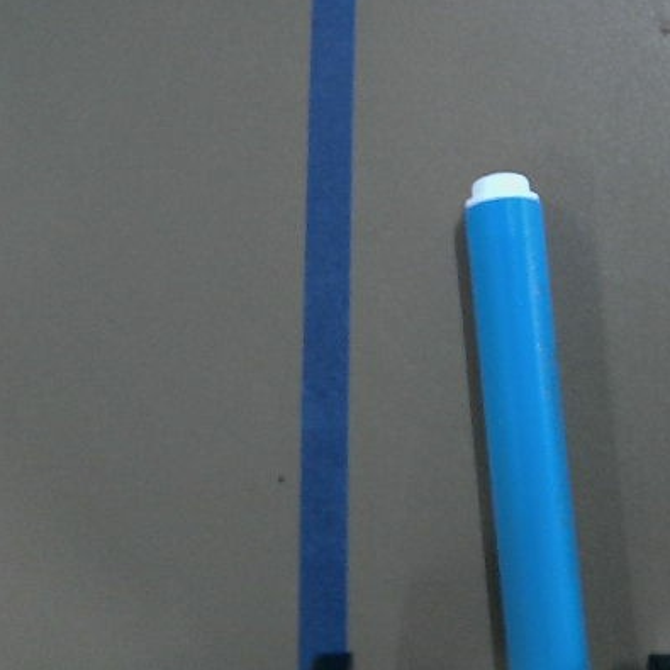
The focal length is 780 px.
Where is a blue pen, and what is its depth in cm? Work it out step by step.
Position in the image: (504, 217)
Endpoints: (487, 427), (561, 420)
Span in pixels = sqrt((561 - 487)**2 + (427 - 420)**2) = 74 px
True span ~ 1.4 cm
Distance = focal length * true span / span in pixels = 780 * 1.4 / 74 = 14.8 cm
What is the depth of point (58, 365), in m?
0.170
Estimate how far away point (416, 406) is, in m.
0.164
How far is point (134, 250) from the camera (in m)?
0.173
